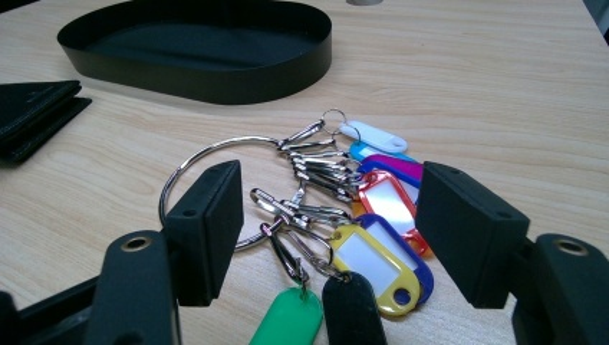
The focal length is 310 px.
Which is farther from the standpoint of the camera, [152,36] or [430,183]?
[152,36]

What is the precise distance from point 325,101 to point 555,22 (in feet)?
0.910

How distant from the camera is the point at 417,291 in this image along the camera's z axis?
12.7 centimetres

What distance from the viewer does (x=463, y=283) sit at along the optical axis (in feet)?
0.260

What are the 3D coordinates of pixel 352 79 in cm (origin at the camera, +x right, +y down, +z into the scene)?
(4.2, -8.0, 26.7)

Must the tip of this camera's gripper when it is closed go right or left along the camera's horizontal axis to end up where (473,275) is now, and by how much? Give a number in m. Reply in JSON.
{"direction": "right", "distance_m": 0.032}

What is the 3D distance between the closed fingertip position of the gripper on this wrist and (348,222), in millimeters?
44

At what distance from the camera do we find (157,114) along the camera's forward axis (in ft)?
0.815

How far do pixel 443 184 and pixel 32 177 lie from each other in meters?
0.248

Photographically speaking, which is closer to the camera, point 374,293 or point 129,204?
point 374,293

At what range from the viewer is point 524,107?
225 millimetres

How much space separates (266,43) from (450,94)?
0.190 metres

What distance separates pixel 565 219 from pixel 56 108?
348 mm

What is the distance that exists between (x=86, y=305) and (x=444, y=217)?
8.9cm

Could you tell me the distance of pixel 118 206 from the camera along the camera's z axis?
181 mm

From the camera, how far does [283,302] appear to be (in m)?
0.130

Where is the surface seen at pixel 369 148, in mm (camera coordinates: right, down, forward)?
(41, -15, 193)

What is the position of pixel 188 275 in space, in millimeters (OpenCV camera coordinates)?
(-27, 24, 72)

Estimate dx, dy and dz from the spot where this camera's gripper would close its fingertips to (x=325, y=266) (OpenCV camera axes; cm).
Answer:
(0.1, 3.4, 2.8)

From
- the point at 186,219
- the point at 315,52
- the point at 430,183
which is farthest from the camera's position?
the point at 315,52

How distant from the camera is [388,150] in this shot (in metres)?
0.191

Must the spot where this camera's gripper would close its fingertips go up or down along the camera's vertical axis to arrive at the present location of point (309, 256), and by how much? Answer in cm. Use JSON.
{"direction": "down", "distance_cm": 3.0}

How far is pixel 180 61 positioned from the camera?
315 millimetres

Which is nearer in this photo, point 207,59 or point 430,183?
point 430,183

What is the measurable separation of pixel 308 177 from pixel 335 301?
0.072m

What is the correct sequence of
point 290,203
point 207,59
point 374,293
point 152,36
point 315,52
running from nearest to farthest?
point 374,293 < point 290,203 < point 315,52 < point 207,59 < point 152,36

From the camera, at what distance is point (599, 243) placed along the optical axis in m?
0.145
